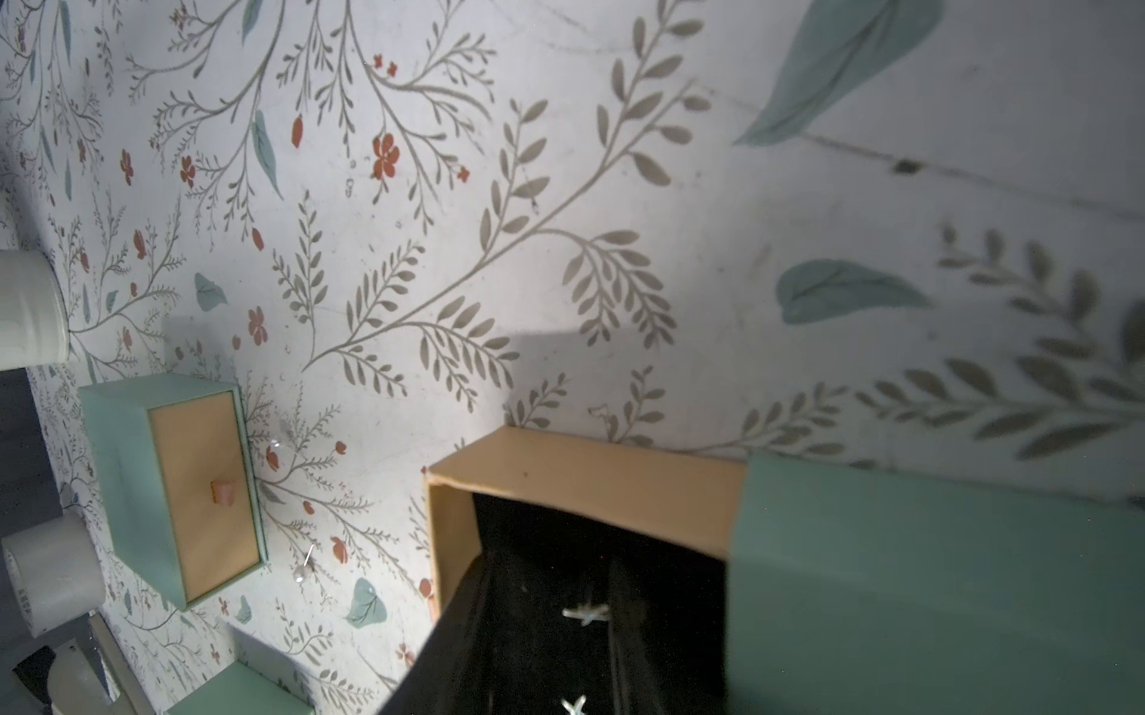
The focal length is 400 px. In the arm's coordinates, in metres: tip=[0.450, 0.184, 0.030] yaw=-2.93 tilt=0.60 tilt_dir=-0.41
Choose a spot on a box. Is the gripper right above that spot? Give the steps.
Box: pixel (164, 423)
Spot straight below the gripper: (591, 537)
Error right in the image ~ -0.189 m
Error up in the image ~ 0.010 m
Image right, in the arm's axes = (cos(yaw), sin(yaw)) = (cos(-2.93), sin(-2.93)) = (-0.978, -0.210)
Image up, in the arm's axes = (-sin(yaw), cos(yaw)) = (0.210, -0.978)
Move = error right * image right + error up * image up = -0.189 * (-0.978, -0.210) + 0.010 * (0.210, -0.978) = (0.187, 0.030) m
Goal = tip + move = (0.450, 0.184) + (0.187, 0.030) = (0.637, 0.214) m
Length of the move = sqrt(0.187**2 + 0.030**2) = 0.189 m
Lined up (within 0.02 m)? 0.189 >= 0.02, so no
